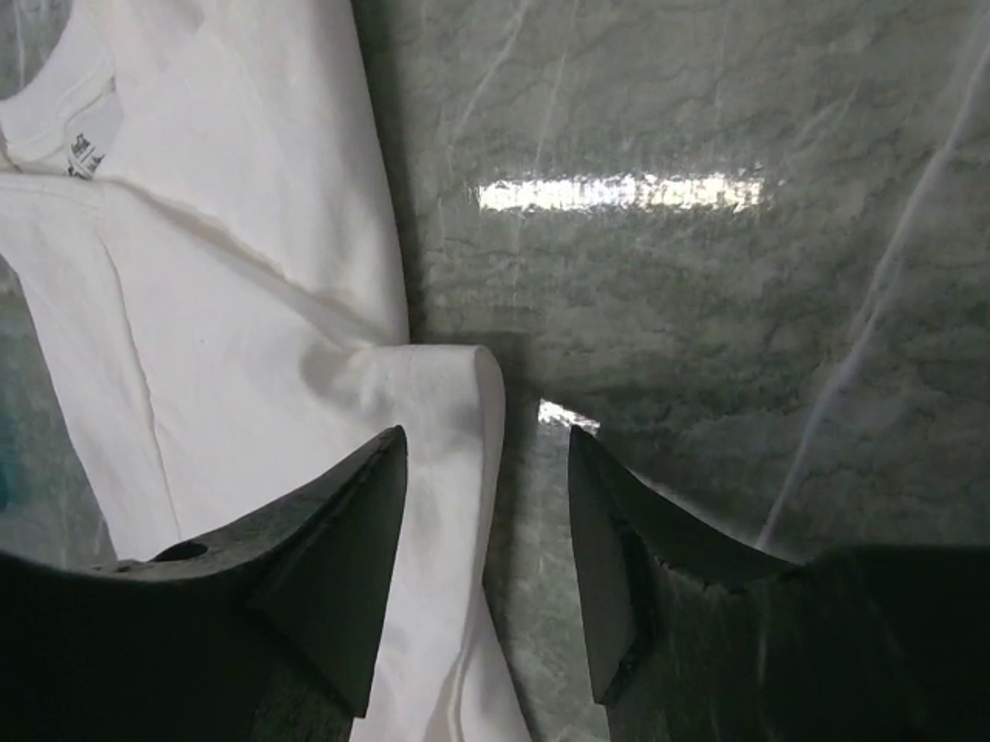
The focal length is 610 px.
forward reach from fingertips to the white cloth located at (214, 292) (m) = 0.075
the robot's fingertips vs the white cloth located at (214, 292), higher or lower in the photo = lower
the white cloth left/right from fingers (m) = left 0.099
